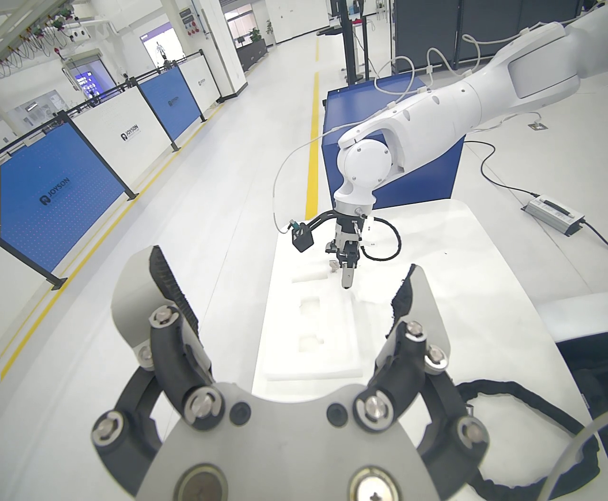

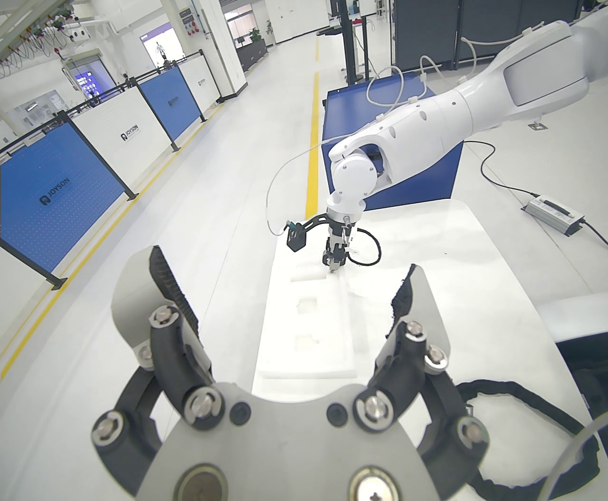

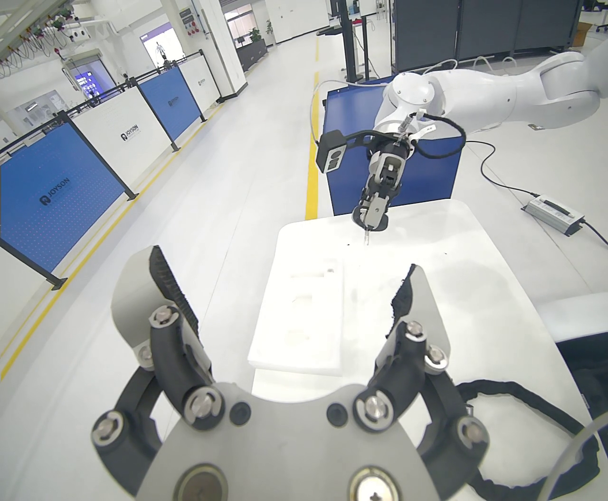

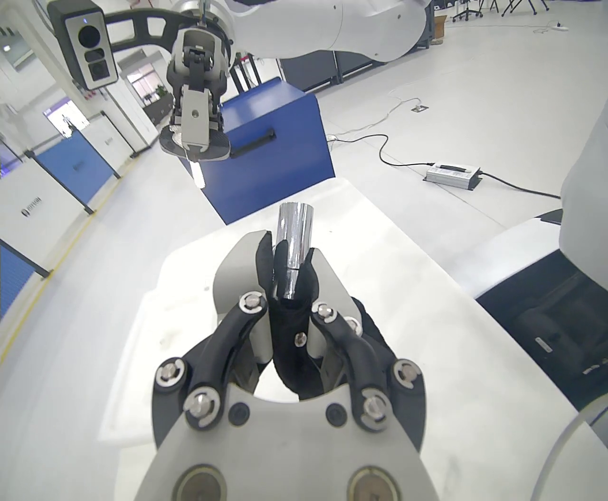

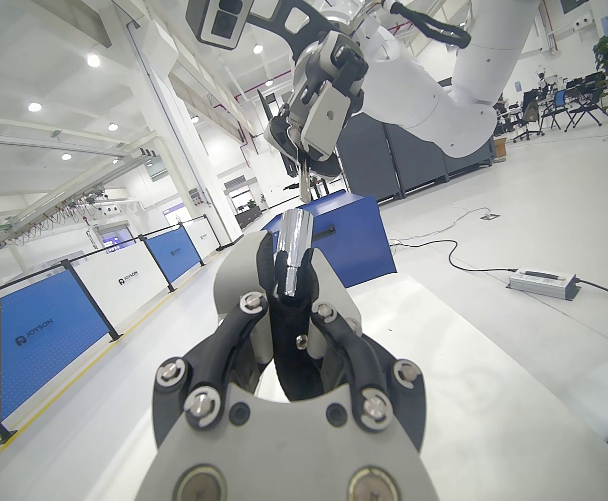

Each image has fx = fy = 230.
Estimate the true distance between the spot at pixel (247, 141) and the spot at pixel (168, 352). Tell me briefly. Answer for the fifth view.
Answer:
25 feet
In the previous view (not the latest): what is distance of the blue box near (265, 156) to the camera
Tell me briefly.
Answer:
I'd say 2 feet.
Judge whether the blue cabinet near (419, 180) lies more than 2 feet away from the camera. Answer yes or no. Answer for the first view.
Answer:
yes
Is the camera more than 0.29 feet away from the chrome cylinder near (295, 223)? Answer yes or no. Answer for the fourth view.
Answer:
yes
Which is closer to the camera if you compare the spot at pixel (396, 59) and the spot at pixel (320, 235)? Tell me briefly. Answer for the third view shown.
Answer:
The spot at pixel (320, 235), it seems.
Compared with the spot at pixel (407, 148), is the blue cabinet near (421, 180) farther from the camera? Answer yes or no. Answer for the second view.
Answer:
yes
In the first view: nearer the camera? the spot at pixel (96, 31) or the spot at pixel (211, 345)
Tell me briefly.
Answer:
The spot at pixel (211, 345) is the nearer one.
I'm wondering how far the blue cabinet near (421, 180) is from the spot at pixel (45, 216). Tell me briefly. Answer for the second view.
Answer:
About 10 feet.
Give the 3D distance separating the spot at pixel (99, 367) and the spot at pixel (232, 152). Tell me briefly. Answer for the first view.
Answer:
Around 9 feet.
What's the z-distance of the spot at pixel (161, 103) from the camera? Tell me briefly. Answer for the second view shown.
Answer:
Depth: 12 feet.
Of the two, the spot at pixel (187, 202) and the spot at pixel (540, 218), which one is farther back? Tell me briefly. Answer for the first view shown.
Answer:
That would be the spot at pixel (187, 202).
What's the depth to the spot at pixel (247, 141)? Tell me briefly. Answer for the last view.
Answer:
The spot at pixel (247, 141) sits about 26 feet away.
